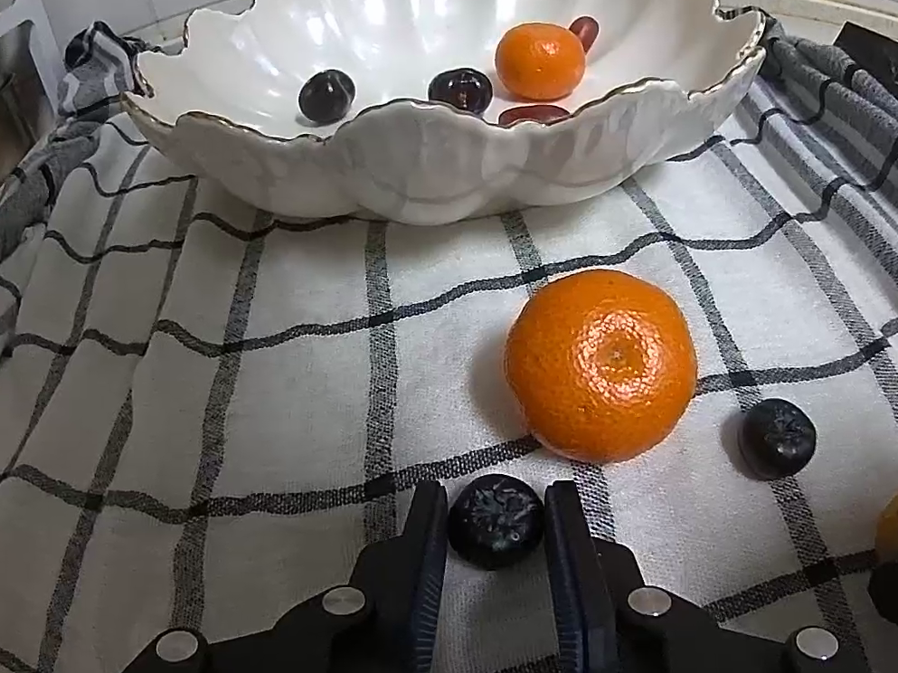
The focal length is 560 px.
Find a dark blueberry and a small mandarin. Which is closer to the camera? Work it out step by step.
Dark blueberry: pixel (496, 522), depth ≈ 11.7 cm
Small mandarin: pixel (542, 60), depth ≈ 23.4 cm
Depths: 11.7 < 23.4
Closer: dark blueberry
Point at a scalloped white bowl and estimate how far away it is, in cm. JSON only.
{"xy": [410, 166], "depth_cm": 13.8}
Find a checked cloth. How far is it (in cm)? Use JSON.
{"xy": [282, 374], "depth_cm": 15.9}
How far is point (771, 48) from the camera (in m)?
0.270
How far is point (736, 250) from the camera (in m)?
0.187
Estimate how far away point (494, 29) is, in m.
0.305
